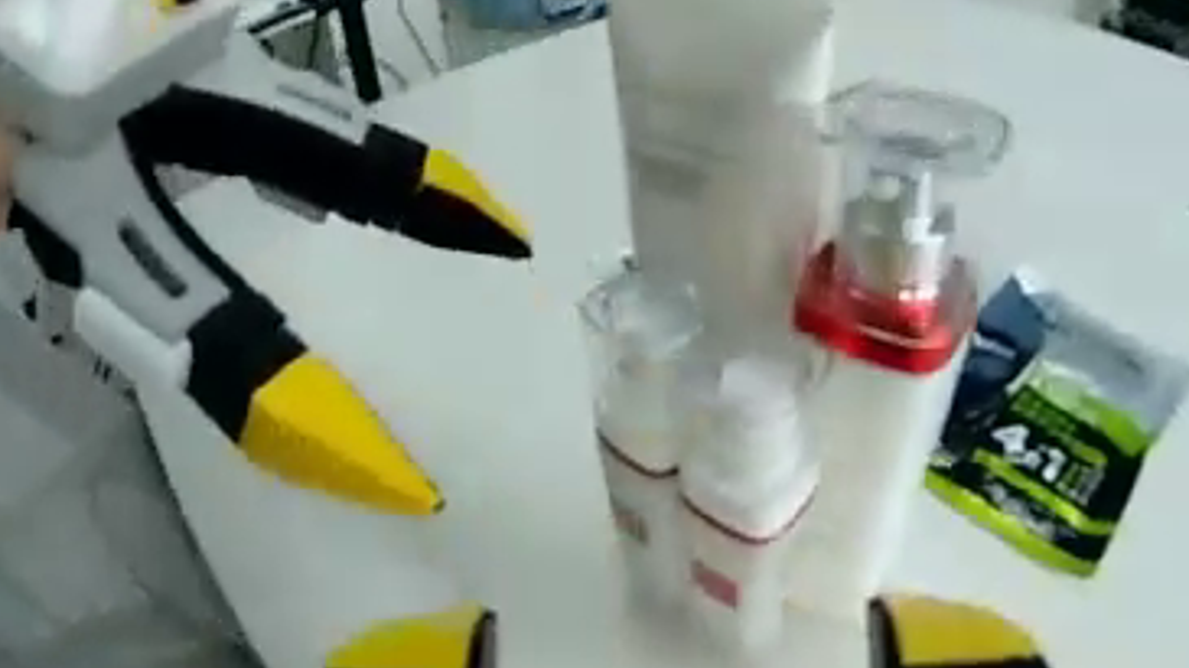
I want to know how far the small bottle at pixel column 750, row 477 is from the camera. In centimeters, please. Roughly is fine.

Roughly 14 centimeters from the viewpoint.

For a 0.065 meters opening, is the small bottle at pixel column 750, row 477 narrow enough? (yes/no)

yes

